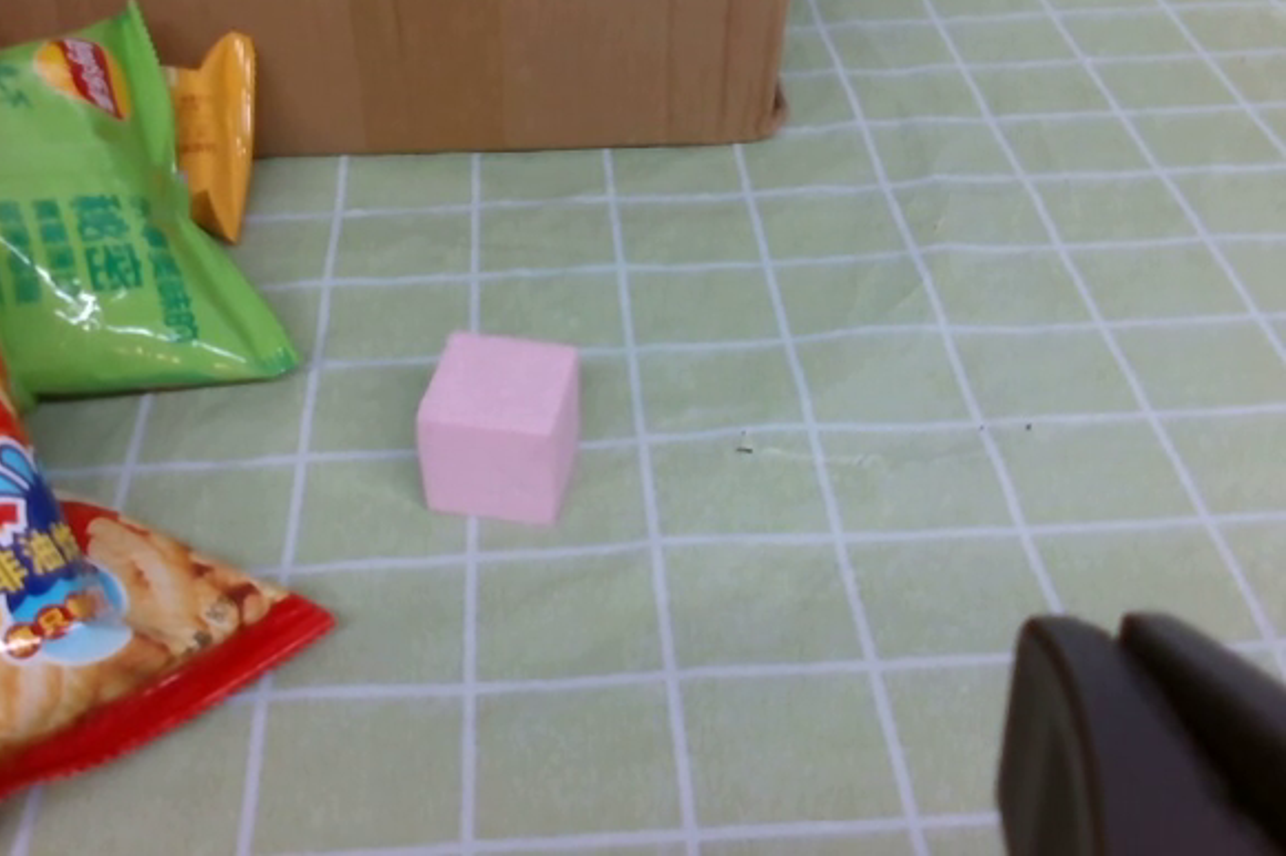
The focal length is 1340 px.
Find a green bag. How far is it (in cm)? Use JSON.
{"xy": [80, 213], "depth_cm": 38.4}
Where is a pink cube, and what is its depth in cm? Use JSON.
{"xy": [501, 428], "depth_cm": 34.7}
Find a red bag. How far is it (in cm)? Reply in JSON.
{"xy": [5, 613], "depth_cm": 28.1}
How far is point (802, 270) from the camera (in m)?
0.458
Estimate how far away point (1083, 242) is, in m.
0.474
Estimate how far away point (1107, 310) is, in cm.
44.5
